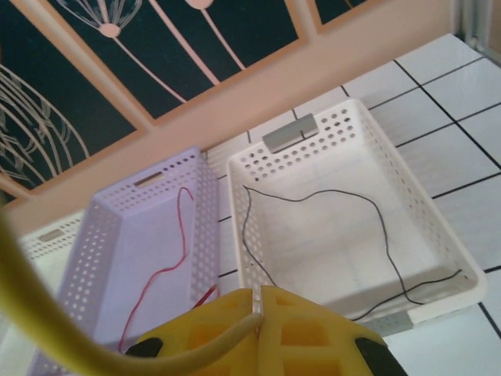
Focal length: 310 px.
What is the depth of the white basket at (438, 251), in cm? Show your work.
Physical span ≈ 20.6 cm
Opposite edges: (243, 282), (426, 193)
Span in pixels = sqrt((426 - 243)^2 + (282 - 193)^2) = 203 px
Distance = focal length * physical span / span in pixels = 310 * 20.6 / 203 = 31.5 cm
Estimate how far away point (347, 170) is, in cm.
45.5
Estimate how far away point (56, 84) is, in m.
0.531
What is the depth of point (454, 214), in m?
0.352
